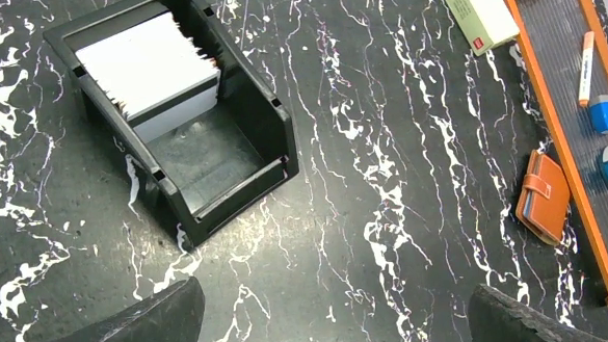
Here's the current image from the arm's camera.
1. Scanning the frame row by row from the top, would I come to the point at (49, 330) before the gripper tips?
no
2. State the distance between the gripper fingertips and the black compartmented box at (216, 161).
approximately 0.304 m
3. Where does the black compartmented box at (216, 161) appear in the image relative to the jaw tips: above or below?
above
